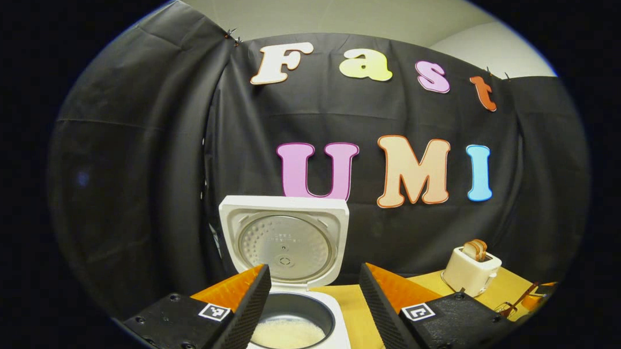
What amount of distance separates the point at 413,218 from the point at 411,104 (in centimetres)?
54.2

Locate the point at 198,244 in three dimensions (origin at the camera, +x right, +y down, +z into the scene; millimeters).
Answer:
(-431, 292, 564)

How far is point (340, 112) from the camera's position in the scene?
66.8 cm

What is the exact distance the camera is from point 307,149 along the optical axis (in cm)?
69.1

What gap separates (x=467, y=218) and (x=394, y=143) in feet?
1.790

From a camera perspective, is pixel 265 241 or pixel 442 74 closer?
pixel 265 241

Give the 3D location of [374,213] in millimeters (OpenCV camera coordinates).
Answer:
(247, 166, 662)

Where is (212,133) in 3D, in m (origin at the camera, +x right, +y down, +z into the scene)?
(-0.389, -0.190, 0.643)

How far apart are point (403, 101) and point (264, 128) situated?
58.5 cm

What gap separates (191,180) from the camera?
0.569 meters

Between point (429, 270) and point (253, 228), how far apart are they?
830 mm

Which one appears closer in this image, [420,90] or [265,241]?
[265,241]

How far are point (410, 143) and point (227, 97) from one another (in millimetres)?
776

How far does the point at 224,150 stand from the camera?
646mm

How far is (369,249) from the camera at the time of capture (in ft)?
2.188

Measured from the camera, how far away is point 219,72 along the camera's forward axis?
25.22 inches

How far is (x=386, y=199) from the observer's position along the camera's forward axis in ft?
2.137

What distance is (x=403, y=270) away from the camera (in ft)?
2.134

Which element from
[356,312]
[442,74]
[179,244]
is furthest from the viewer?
[442,74]

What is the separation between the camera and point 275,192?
0.699m

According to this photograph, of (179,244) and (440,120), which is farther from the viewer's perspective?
(440,120)

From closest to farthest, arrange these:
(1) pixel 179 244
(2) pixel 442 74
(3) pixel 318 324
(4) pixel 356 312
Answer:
(3) pixel 318 324, (4) pixel 356 312, (1) pixel 179 244, (2) pixel 442 74

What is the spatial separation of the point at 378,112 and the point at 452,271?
771mm
